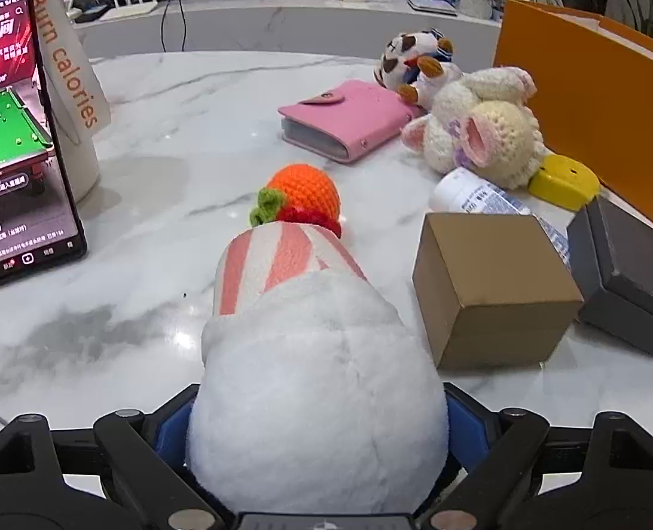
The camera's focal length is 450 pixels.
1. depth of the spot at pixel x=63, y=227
About 22.3 centimeters
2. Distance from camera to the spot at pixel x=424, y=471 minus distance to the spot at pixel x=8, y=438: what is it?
About 2.8 centimeters
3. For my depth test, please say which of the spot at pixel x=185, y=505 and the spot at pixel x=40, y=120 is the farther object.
The spot at pixel x=40, y=120
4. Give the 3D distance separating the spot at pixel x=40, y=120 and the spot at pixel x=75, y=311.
About 10.5 centimeters
